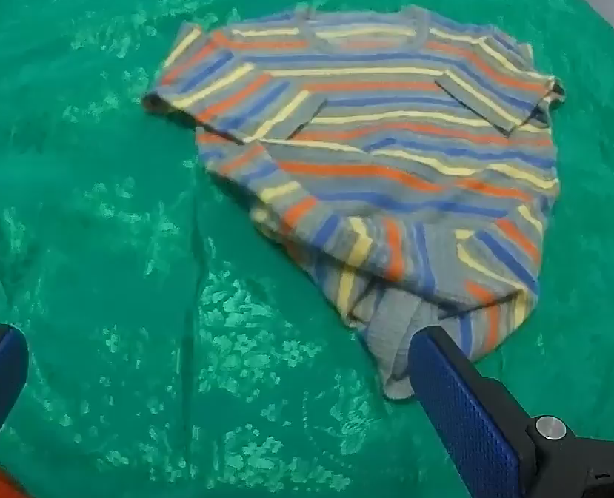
Does the surface at (x=262, y=102) appear closer to the camera than the surface at (x=384, y=262) in this picture?
no
Does the surface at (x=551, y=35) appear closer to the camera than the surface at (x=70, y=109) in this picture?
no
Distance, the surface at (x=344, y=203) to the surface at (x=262, y=102)? No need to be exact.
~16 cm
The surface at (x=344, y=203) — depth? No need to be exact.
~37 cm
What's the 3D distance the surface at (x=526, y=166) to the surface at (x=70, y=109)? No need to be exact.
~49 cm
